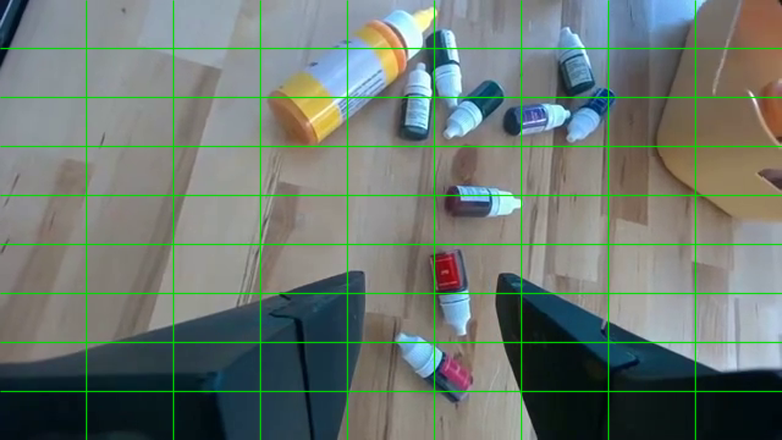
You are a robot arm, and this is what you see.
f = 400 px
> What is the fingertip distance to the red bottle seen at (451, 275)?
0.118 m
